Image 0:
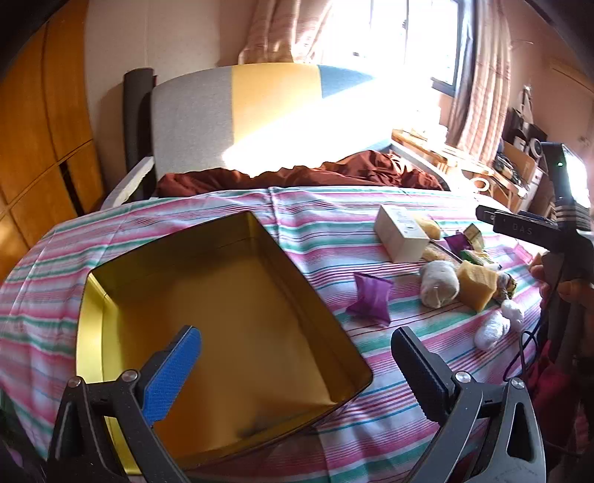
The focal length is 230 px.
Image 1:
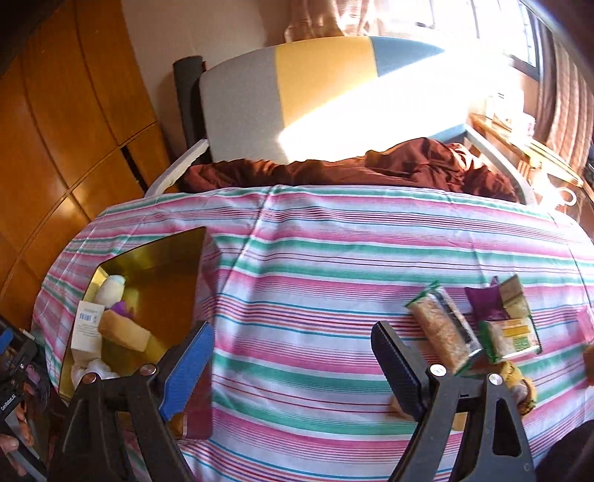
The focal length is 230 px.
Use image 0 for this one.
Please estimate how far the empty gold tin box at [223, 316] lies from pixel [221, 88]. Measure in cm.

93

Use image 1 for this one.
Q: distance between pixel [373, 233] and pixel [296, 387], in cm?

23

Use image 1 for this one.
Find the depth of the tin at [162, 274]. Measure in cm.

34

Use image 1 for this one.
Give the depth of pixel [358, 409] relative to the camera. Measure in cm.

17

